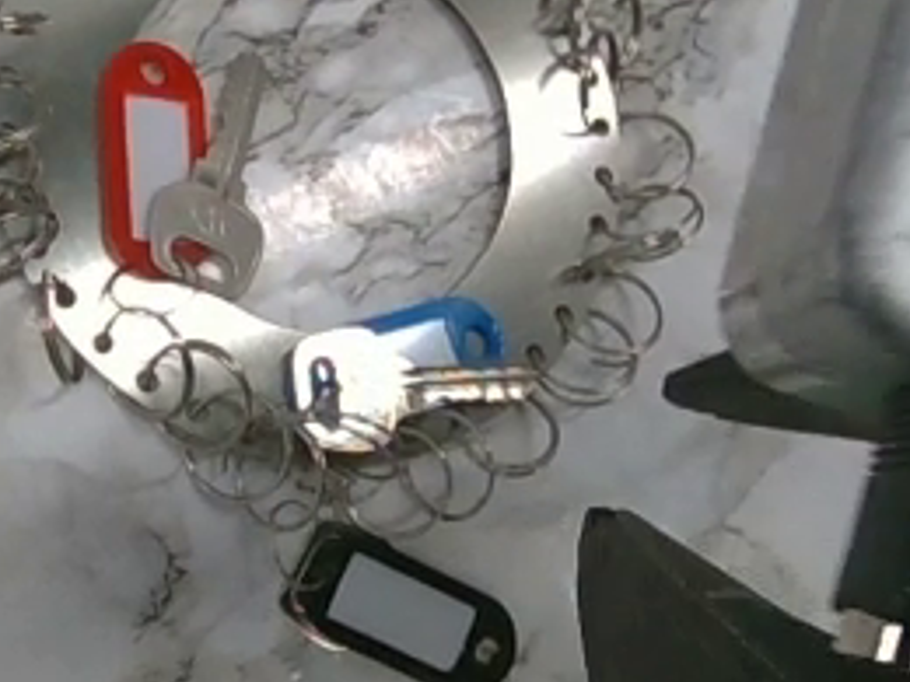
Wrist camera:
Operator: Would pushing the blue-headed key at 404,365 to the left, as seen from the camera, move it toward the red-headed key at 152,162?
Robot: yes
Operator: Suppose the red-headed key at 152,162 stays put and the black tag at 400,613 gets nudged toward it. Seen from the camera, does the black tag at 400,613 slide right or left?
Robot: left
